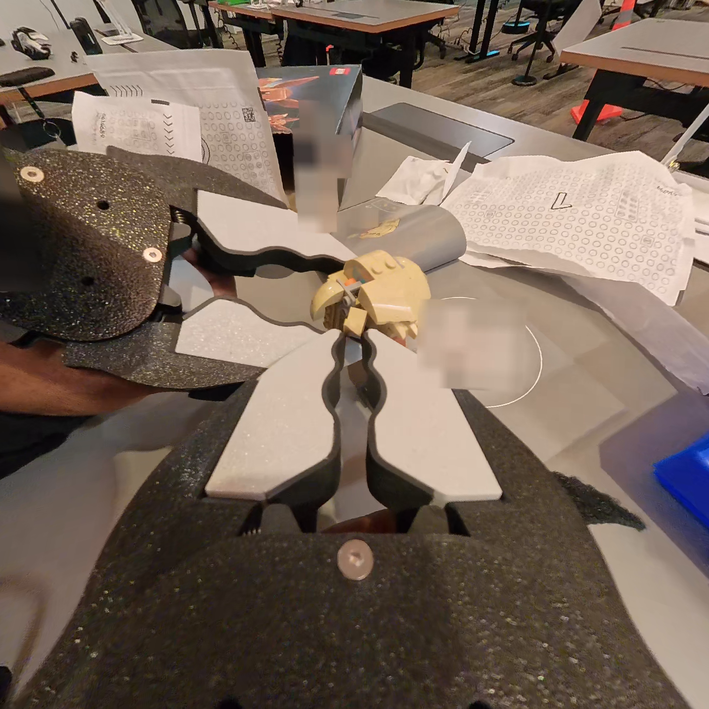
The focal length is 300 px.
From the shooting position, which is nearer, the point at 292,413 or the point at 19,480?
the point at 292,413

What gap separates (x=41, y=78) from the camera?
115.4 centimetres

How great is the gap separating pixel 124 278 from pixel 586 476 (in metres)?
0.26

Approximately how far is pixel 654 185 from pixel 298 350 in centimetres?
38.8

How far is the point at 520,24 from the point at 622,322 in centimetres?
631.5

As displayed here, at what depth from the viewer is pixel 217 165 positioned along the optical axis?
0.32 meters

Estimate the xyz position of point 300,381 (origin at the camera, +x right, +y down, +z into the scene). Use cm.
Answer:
(-1.7, 0.8, 9.4)

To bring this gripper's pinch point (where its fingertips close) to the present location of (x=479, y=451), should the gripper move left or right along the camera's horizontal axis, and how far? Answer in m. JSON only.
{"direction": "right", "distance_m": 0.031}

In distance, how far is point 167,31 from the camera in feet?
9.51

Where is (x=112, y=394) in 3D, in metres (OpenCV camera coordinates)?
(-0.111, 0.018, 0.136)

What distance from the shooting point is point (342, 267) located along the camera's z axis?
161mm

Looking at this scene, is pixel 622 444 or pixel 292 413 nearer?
pixel 292 413

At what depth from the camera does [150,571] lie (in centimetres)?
5.1

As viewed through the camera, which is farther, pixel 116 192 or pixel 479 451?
pixel 116 192

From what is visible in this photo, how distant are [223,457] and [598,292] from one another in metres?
0.31

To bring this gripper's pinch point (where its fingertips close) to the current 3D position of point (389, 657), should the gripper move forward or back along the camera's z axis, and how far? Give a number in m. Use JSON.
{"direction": "back", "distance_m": 0.104}

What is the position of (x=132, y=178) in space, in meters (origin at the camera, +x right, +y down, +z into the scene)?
(-0.086, -0.068, 0.116)

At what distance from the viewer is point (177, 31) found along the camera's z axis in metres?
2.91

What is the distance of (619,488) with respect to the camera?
7.04 inches

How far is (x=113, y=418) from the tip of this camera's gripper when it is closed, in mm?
204

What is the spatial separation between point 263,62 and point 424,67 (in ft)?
6.23

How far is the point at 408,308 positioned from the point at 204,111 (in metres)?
0.32

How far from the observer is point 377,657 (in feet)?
0.13

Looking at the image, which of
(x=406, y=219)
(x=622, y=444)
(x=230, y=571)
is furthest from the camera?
(x=406, y=219)

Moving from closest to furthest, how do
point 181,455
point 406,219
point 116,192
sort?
point 181,455, point 116,192, point 406,219

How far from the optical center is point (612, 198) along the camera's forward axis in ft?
0.89

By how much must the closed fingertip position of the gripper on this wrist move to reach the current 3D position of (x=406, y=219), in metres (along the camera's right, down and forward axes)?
(0.050, -0.120, 0.142)
